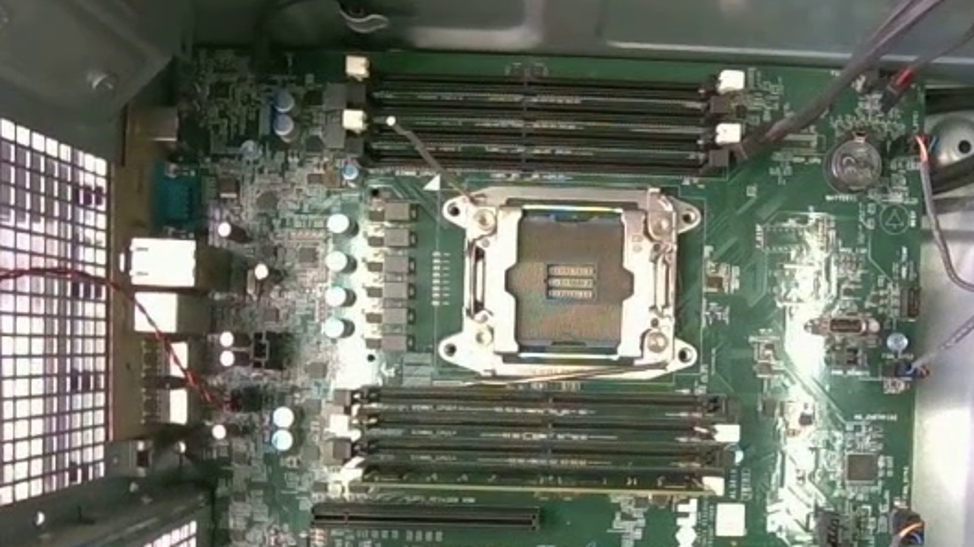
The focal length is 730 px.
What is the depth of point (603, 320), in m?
0.292
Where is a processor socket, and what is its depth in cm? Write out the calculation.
Position in the image: (570, 267)
Opposite edges: (464, 279), (675, 285)
Apparent size = √((675 − 464)² + (285 − 279)²) = 211 px
True size ≈ 8.4 cm
Distance = focal length × true size ÷ apparent size = 730 × 8.4 ÷ 211 = 29.1 cm
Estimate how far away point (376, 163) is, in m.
0.287
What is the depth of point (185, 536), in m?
0.273
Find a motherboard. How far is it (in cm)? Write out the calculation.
Position in the image: (522, 337)
Opposite edges: (211, 391), (911, 398)
Apparent size = √((911 − 211)² + (398 − 391)²) = 700 px
True size ≈ 28.5 cm
Distance = focal length × true size ÷ apparent size = 730 × 28.5 ÷ 700 = 29.7 cm
